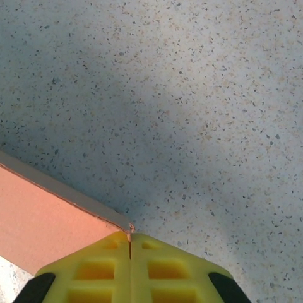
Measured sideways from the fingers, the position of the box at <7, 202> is 6 cm to the left.
